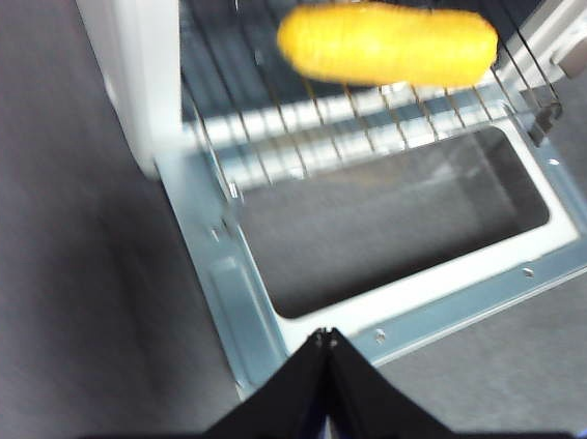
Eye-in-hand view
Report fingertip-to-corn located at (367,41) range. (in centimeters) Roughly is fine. 19
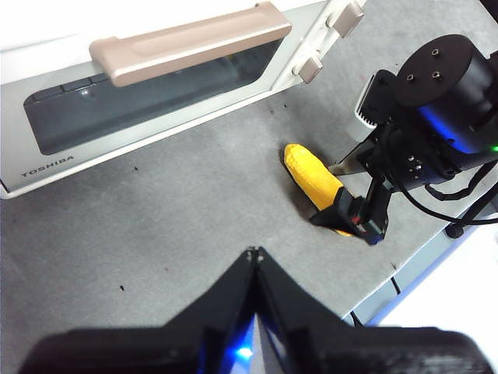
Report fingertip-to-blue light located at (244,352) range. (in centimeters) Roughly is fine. 3
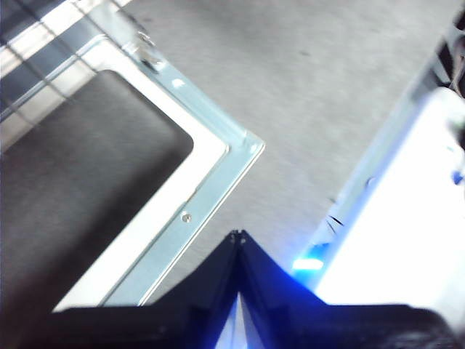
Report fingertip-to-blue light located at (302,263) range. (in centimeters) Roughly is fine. 21
